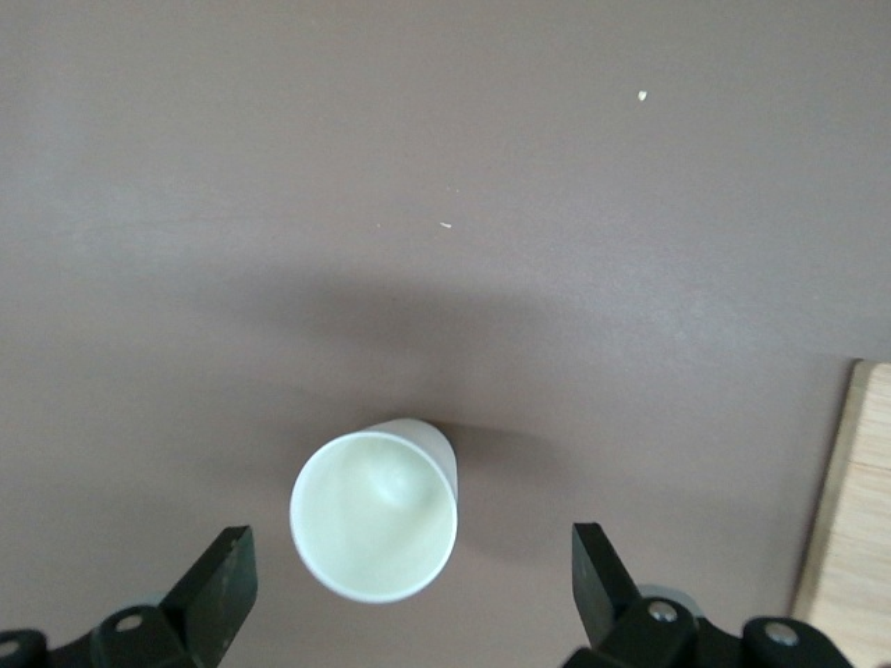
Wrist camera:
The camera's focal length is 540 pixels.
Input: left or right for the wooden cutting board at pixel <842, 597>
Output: Confirmed: right.
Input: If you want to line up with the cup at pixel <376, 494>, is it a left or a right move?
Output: It's left for the cup at pixel <376, 494>.
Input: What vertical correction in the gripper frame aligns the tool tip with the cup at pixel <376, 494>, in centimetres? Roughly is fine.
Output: The gripper should go 5 centimetres down.
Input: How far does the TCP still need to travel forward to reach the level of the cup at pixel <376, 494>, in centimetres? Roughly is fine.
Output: 14 centimetres more.
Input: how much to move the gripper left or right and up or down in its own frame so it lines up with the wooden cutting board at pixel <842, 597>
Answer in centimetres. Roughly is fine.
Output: You'd move 21 centimetres right and 9 centimetres down.
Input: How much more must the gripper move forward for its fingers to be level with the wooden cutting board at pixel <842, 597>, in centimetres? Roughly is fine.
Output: 10 centimetres along the approach axis.
